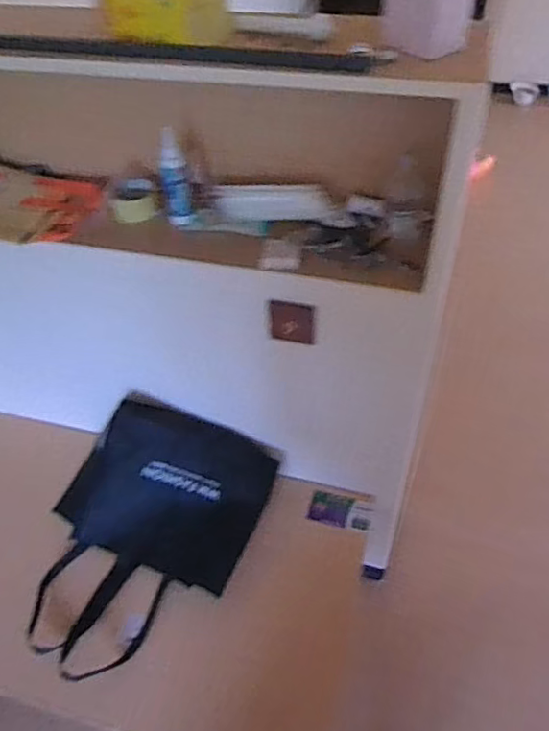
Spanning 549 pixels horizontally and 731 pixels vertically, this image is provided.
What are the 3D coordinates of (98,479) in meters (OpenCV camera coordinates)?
(-0.389, 0.251, 1.275)

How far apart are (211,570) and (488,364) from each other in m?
1.497

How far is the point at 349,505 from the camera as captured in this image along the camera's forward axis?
53.01 inches

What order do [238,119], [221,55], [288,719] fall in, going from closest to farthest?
[221,55] → [238,119] → [288,719]

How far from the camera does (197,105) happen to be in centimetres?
104.3

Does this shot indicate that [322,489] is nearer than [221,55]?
No

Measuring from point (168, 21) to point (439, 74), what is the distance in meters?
0.362

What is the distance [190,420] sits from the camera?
1283mm

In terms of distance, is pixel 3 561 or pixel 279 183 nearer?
pixel 279 183

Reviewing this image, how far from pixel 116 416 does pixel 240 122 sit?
0.665 m

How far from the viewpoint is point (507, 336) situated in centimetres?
250.4

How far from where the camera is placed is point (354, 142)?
3.283 ft

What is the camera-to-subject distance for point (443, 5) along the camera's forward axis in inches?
26.91

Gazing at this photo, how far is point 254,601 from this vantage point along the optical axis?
1.208 metres

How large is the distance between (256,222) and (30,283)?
689mm

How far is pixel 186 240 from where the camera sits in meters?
1.183

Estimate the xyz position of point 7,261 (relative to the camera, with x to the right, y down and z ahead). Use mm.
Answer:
(-635, -248, 1371)

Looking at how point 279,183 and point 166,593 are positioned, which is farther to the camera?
point 166,593

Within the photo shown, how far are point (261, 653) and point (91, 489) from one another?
0.503 meters

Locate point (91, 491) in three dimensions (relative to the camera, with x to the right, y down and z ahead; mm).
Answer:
(-406, 280, 1280)

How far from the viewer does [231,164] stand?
1.068 meters

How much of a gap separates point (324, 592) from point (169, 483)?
413mm

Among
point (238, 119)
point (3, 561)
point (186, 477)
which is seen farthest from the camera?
point (3, 561)
